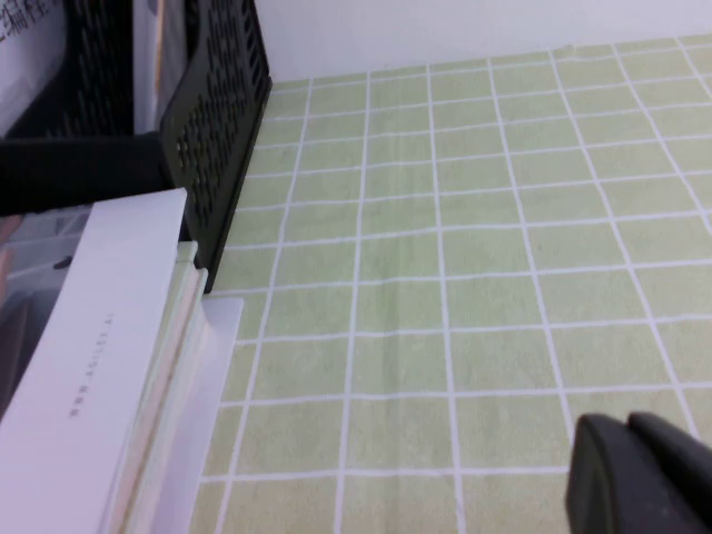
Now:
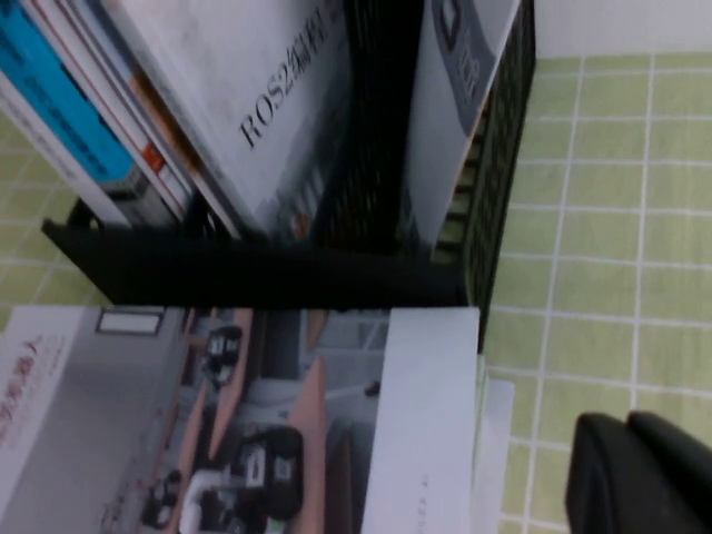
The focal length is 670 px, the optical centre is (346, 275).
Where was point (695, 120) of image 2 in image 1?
[404, 106]
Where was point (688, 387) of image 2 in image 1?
[403, 276]
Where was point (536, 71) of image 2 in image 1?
[272, 89]
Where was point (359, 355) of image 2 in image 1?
[53, 240]
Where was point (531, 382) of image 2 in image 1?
[260, 296]
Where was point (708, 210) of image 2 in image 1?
[416, 159]
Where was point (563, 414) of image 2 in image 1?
[290, 315]
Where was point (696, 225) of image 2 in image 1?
[407, 169]
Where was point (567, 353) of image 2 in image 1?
[296, 270]
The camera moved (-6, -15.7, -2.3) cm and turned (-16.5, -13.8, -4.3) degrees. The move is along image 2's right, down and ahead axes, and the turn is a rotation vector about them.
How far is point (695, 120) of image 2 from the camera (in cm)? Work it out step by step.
In image 1: (404, 106)
Lens distortion: small
With the camera's turn undone = (404, 106) rotated by (16.5, 13.8, 4.3) degrees = (617, -128)
Shift in y = -128 - 120 = -248 px
Pixels from centre = -128 - 275 = -403 px
Depth = (focal length · move down - pixels from centre · move ahead) / shift = (670 · (-15.7) - (-403) · (-2.3)) / (-248) = (-10519 - 926.9) / (-248) = -11445.9 / (-248) = 46.2 cm
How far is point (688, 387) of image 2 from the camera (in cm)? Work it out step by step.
In image 1: (403, 276)
Lens distortion: small
With the camera's turn undone = (403, 276) rotated by (16.5, 13.8, 4.3) degrees = (587, 83)
Shift in y = 83 - 387 = -304 px
Pixels from centre = 83 - 275 = -192 px
Depth = (focal length · move down - pixels from centre · move ahead) / shift = (670 · (-15.7) - (-192) · (-2.3)) / (-304) = (-10519 - 441.6) / (-304) = -10960.6 / (-304) = 36.1 cm
